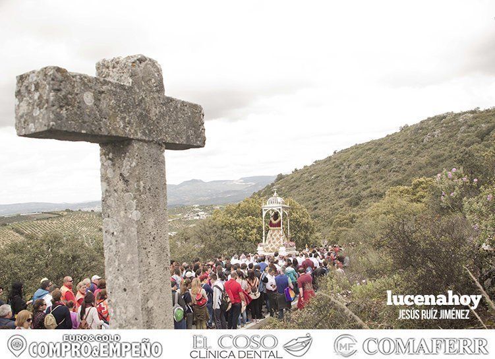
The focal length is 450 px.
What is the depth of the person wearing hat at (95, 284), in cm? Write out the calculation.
Endpoints: (97, 274), (91, 292)
Actual span ≈ 34.5 cm
Apparent span = √((97 − 91)² + (292 − 274)²) = 19 px
Distance from the camera = focal length × actual span ÷ apparent span = 450 × 34.5 ÷ 19 = 817.1 cm
